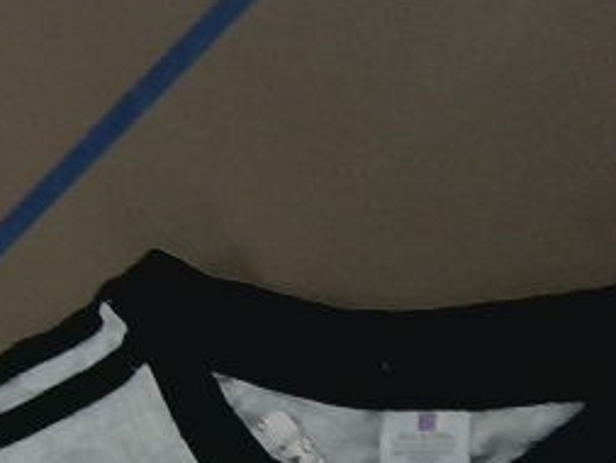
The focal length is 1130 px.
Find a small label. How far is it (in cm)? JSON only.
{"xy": [424, 444], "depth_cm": 31.2}
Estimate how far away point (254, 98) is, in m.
0.352
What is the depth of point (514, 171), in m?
0.315
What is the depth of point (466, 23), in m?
0.326
